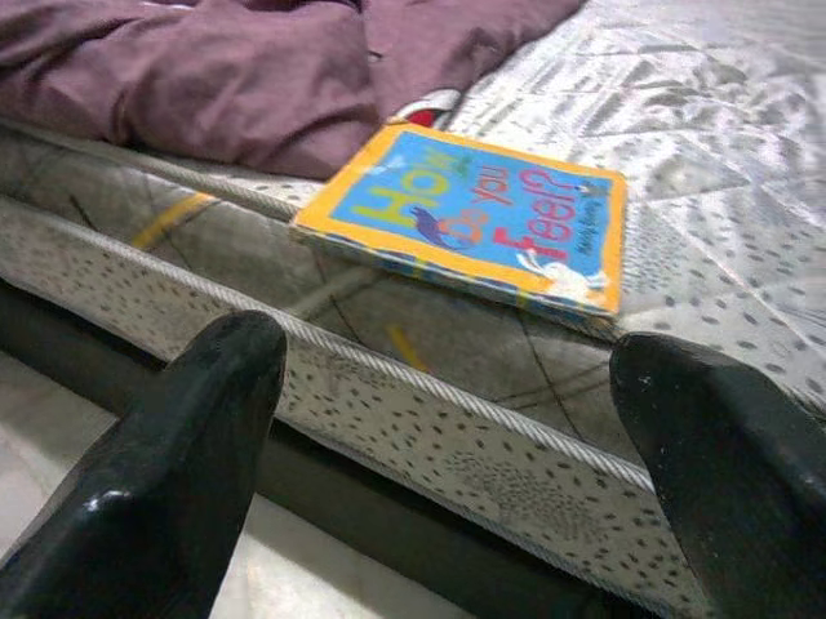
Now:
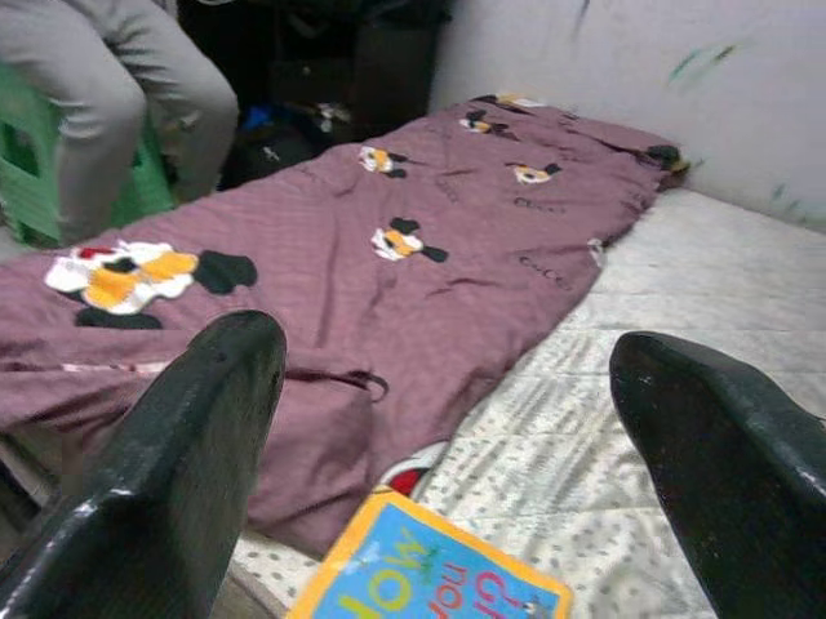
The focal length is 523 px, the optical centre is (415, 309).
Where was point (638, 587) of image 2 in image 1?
[692, 173]
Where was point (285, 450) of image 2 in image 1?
[277, 63]
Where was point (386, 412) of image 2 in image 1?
[384, 67]
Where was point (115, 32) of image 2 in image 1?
out of view
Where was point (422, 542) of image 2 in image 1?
[452, 154]
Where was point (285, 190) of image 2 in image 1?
out of view
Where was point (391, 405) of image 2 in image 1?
[389, 62]
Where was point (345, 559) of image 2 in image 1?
[368, 165]
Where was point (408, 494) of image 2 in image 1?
[427, 126]
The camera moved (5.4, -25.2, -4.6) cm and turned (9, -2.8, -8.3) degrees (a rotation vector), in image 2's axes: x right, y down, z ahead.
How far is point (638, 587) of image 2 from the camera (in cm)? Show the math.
Match in image 1: (692, 173)
Lens distortion: small
With the camera's turn undone = (692, 173) rotated by (-9, 2.8, 8.3) degrees = (730, 298)
Parallax in y = 298 - 587 = -289 px
Pixels from centre = 298 - 309 = -11 px
Depth = (focal length × move down - pixels from centre × move ahead) / parallax = (523 × (-25.2) - (-11) × (-4.6)) / (-289) = (-13179.6 - 50.6) / (-289) = -13230.2 / (-289) = 45.8 cm
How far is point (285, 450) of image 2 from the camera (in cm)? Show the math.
Match in image 1: (277, 63)
Lens distortion: small
With the camera's turn undone = (277, 63) rotated by (-9, 2.8, 8.3) degrees = (340, 145)
Parallax in y = 145 - 450 = -305 px
Pixels from centre = 145 - 309 = -164 px
Depth = (focal length × move down - pixels from centre × move ahead) / parallax = (523 × (-25.2) - (-164) × (-4.6)) / (-305) = (-13179.6 - 754.4) / (-305) = -13934 / (-305) = 45.7 cm
